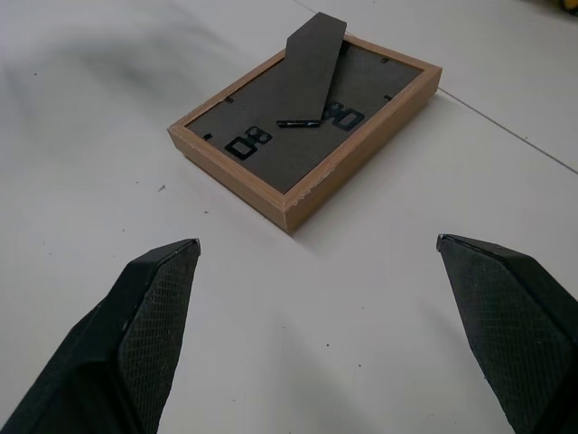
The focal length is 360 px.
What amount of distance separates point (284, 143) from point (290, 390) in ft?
0.457

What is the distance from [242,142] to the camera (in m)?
0.229

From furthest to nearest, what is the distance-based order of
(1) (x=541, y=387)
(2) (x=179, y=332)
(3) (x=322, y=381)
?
(3) (x=322, y=381), (2) (x=179, y=332), (1) (x=541, y=387)

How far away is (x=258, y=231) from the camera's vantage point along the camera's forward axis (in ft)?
0.718

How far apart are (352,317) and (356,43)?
0.210 meters

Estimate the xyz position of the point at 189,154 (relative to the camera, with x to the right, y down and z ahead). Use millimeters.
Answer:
(-66, -43, 247)

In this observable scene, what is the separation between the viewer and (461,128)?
0.252 m

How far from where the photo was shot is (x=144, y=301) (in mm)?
66

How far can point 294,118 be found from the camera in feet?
0.768

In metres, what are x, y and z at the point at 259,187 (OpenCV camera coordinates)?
(-0.014, -0.016, 0.202)

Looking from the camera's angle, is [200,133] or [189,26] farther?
[189,26]

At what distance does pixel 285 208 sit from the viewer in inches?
7.53

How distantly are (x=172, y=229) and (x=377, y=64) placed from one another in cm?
18.6

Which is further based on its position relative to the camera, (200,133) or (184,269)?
(200,133)

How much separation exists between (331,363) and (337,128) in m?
0.139

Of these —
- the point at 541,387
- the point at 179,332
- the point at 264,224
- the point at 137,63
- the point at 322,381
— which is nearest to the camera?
the point at 541,387

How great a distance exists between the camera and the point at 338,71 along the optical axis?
260 millimetres

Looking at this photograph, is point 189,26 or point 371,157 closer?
point 371,157

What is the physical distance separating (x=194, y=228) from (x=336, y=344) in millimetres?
112

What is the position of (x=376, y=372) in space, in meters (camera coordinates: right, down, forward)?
(0.041, 0.070, 0.159)

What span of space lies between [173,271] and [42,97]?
0.334m

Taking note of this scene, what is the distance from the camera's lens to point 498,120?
0.251 m

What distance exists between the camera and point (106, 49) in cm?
36.2
